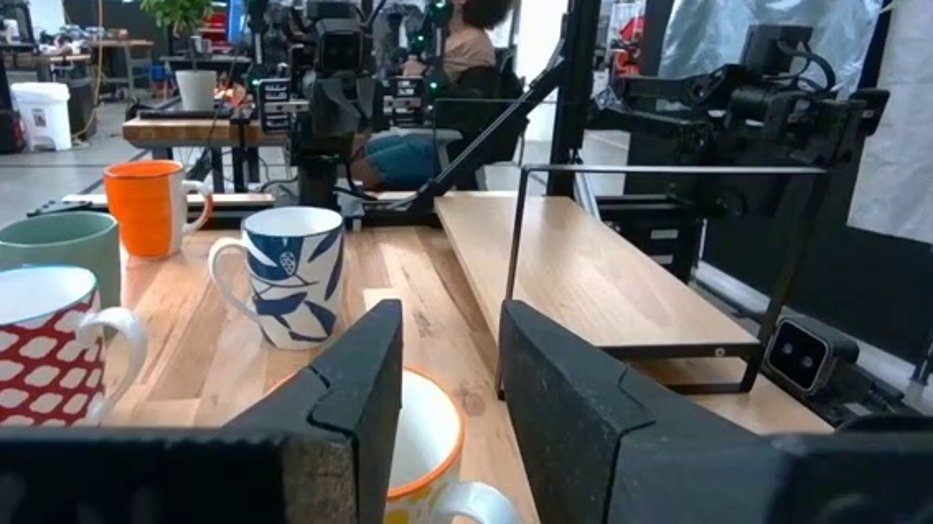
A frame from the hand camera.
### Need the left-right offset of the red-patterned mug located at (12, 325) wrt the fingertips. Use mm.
left by 216

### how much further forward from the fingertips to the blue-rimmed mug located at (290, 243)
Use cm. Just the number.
28.9

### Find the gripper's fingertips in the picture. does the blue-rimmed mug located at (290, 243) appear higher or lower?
higher

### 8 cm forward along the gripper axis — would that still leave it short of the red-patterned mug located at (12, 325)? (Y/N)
Y

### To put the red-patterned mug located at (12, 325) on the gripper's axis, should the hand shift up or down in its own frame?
down

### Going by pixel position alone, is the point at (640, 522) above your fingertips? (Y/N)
N

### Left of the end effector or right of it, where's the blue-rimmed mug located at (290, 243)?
left

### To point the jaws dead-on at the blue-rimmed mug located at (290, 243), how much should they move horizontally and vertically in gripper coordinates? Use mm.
left by 103, down by 93

